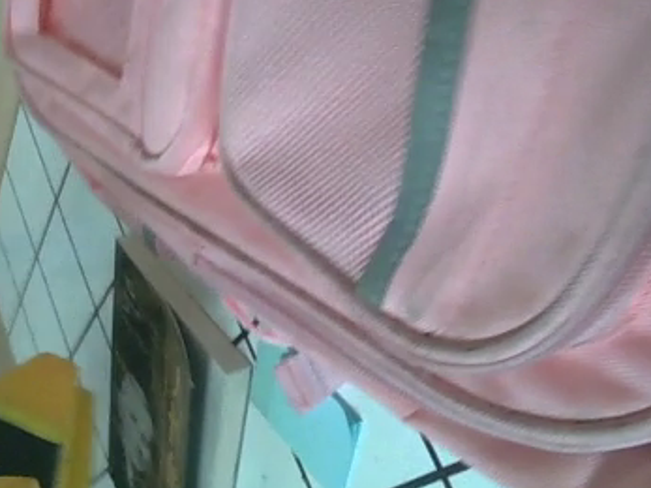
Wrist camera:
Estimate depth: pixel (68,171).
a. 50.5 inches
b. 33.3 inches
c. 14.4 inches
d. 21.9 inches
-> d
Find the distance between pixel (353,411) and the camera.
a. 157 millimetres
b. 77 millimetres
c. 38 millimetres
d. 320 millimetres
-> d
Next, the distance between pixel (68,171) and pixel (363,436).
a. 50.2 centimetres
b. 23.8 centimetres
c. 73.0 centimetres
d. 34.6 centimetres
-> d
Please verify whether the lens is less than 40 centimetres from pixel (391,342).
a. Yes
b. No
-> a
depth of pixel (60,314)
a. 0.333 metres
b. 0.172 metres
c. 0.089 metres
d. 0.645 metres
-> d
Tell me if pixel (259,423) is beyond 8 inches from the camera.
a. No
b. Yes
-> b
